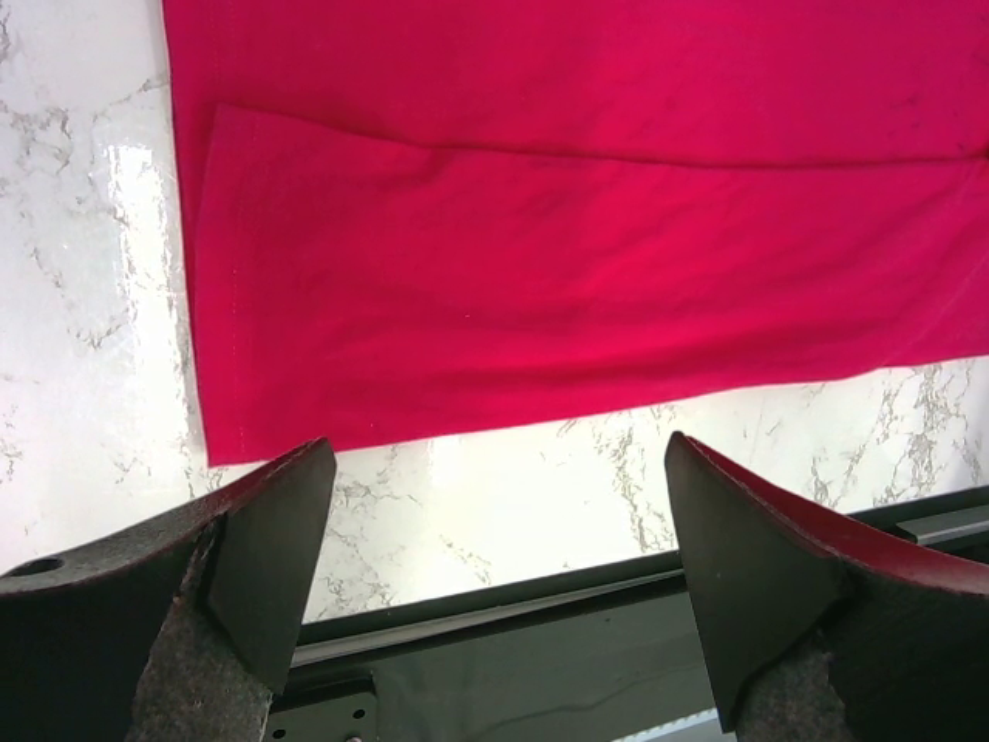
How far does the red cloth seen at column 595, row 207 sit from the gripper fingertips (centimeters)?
My estimate: 17.0 centimeters.

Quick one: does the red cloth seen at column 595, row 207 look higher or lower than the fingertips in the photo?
The red cloth seen at column 595, row 207 is higher in the photo.

